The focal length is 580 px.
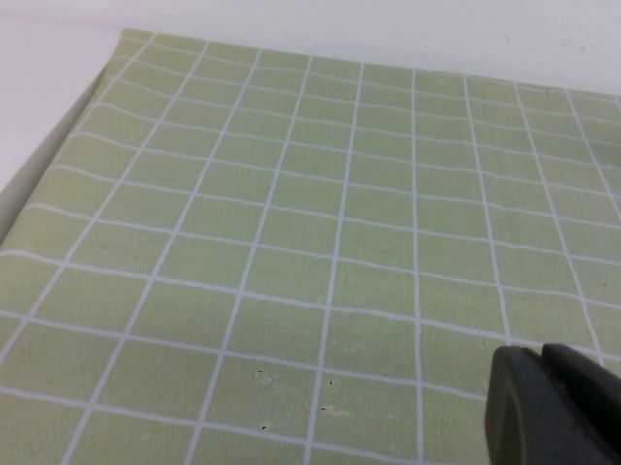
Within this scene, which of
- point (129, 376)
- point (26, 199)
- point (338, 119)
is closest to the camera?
point (129, 376)

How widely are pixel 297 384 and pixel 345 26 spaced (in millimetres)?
401

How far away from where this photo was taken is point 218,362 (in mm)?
314

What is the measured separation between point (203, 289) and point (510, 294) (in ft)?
0.62

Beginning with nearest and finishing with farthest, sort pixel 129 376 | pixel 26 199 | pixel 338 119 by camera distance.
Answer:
pixel 129 376 → pixel 26 199 → pixel 338 119

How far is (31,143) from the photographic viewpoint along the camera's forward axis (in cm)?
44.5

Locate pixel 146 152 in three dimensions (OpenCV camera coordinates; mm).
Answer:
(-124, -68, 454)

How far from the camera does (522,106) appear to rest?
0.57 meters

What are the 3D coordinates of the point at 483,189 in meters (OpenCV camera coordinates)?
(0.138, -0.040, 0.458)

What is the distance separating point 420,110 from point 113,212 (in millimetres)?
296

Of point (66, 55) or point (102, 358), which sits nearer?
point (102, 358)

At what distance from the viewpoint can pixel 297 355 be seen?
1.059 feet

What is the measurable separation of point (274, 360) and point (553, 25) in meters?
0.44

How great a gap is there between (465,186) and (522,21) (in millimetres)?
208

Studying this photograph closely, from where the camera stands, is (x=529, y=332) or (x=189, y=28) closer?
(x=529, y=332)

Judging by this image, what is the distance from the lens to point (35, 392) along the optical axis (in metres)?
0.29

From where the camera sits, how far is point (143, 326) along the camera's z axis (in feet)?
1.07

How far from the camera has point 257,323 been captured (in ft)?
1.11

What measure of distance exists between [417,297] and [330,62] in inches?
12.89

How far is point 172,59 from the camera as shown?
22.61 inches

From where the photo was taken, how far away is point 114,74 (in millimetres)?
542

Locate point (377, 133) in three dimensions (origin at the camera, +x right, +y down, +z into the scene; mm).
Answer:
(62, -93, 508)

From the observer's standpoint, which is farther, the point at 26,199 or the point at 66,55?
the point at 66,55
